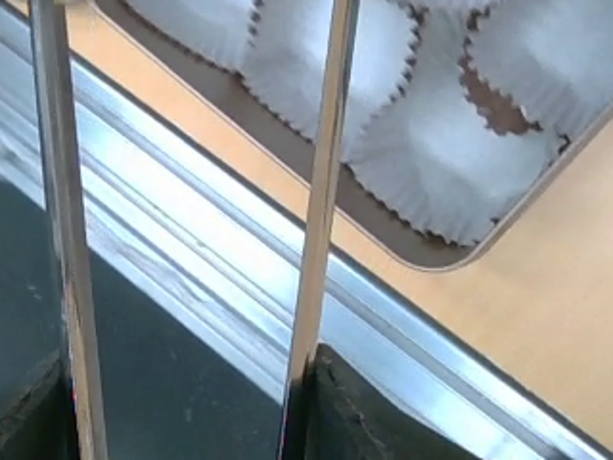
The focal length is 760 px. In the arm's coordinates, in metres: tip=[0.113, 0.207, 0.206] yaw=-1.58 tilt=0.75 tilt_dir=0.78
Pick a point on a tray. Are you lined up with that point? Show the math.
Tray: at (426, 253)
Where the gripper would land if it went straight down: (453, 175)
Error right in the image ~ 0.002 m
Error up in the image ~ -0.020 m
Image right, in the arm's axes = (cos(yaw), sin(yaw)) = (cos(-1.58), sin(-1.58)) = (-0.009, -1.000)
Image up, in the arm's axes = (-sin(yaw), cos(yaw)) = (1.000, -0.009)
Move = error right * image right + error up * image up = 0.002 * (-0.009, -1.000) + (-0.020) * (1.000, -0.009) = (-0.020, -0.002) m
New position = tip + move = (0.113, 0.207) + (-0.020, -0.002) = (0.093, 0.205) m
Distance to move = sqrt((-0.020)**2 + (-0.002)**2) = 0.02010 m
Lined up (within 0.02 m)? 0.02010 >= 0.02, so no
